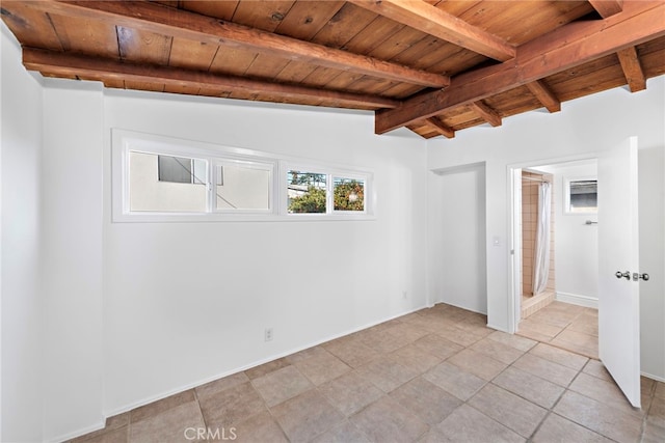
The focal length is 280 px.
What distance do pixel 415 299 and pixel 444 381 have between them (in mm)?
1744

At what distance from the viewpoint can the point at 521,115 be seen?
3.20m

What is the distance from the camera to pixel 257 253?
262 cm

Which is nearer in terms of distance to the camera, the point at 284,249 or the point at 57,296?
the point at 57,296

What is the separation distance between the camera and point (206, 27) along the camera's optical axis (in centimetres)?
146

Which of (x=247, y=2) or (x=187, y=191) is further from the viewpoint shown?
(x=187, y=191)

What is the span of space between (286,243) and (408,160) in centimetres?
220

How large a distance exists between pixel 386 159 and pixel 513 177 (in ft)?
4.99

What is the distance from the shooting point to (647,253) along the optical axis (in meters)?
2.43

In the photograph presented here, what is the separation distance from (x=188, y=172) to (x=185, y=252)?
0.67 m

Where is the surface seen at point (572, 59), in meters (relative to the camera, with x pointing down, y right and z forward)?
(-1.02, 1.51, 1.77)

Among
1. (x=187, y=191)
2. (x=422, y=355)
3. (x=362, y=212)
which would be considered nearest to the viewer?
(x=187, y=191)

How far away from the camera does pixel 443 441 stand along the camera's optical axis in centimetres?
175

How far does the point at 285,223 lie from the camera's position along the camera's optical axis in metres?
2.79

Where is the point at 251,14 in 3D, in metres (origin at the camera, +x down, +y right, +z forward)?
(-1.10, -0.43, 1.49)

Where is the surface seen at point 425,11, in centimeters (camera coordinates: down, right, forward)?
(-110, 49, 148)

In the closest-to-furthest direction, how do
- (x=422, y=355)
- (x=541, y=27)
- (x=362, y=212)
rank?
1. (x=541, y=27)
2. (x=422, y=355)
3. (x=362, y=212)

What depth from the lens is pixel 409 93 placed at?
279 centimetres

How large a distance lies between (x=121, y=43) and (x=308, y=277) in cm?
230

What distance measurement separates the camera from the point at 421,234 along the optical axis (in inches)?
163

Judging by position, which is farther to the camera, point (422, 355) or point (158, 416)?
point (422, 355)

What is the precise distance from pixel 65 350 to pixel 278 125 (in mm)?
2319

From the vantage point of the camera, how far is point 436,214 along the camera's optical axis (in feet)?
14.4
